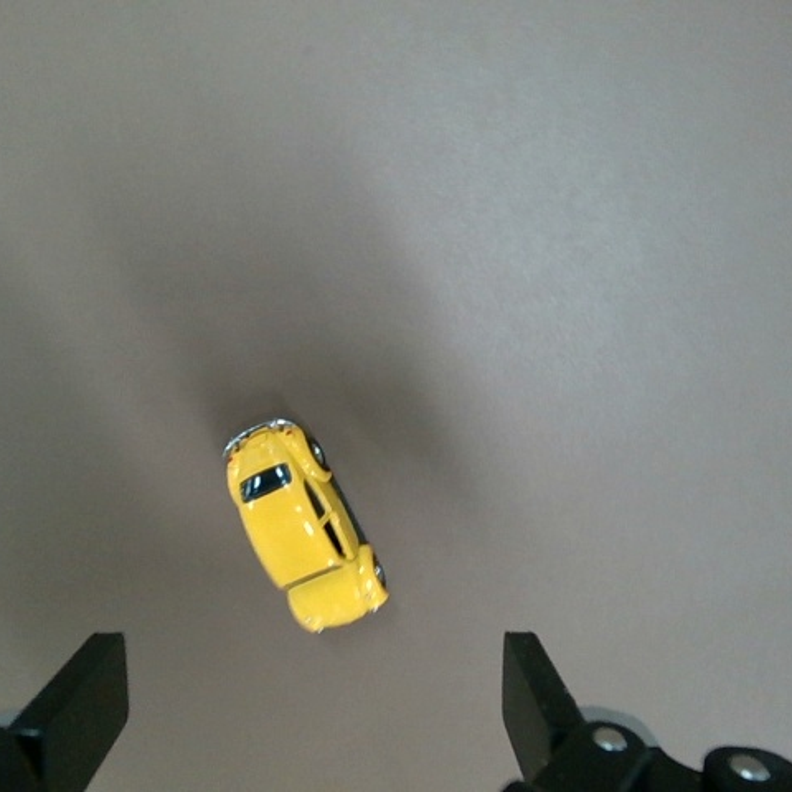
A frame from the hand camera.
**Determine whether the yellow beetle car at (312, 548) is narrower than 3 centimetres. Yes or no?**
No.

**Sanity check: how long is the yellow beetle car at (312, 548) really? (in cm) Round it. Say it as you would aloud.**
Ten centimetres.

**What's the camera's distance to the yellow beetle car at (312, 548)? (in cm) Round it. Say it as you would aloud.**
Twenty-nine centimetres.

